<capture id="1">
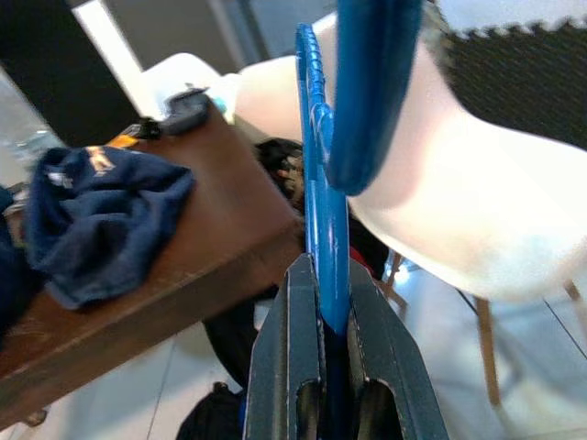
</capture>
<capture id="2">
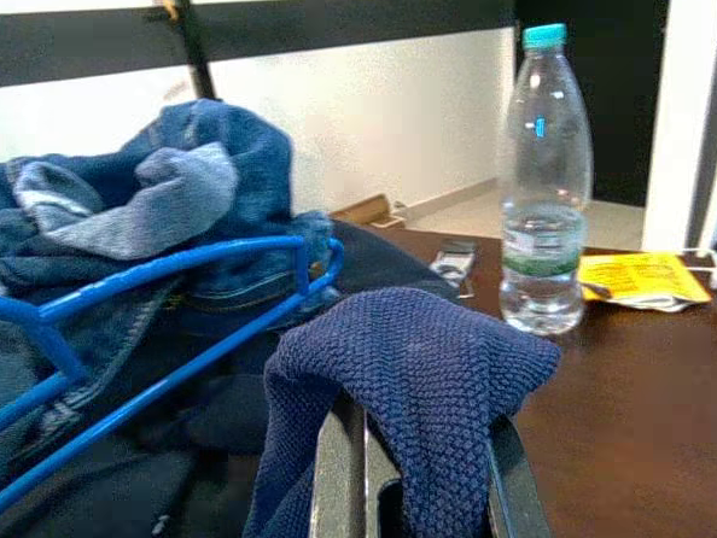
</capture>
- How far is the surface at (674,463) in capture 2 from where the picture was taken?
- 0.28 m from the camera.
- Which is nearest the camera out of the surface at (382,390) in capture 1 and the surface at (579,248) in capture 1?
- It looks like the surface at (382,390) in capture 1 is nearer.
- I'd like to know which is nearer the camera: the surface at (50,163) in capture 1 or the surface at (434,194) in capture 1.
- That would be the surface at (50,163) in capture 1.
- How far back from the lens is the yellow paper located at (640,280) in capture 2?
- Maybe 0.45 m.
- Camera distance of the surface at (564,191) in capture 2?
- It's roughly 0.36 m from the lens.
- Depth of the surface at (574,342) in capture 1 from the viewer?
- Its depth is about 0.83 m.
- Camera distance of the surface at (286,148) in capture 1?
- Maybe 0.82 m.
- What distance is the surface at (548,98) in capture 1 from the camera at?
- Approximately 0.85 m.
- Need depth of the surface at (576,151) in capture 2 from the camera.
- Approximately 0.36 m.
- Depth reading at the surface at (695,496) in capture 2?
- The depth is 0.26 m.
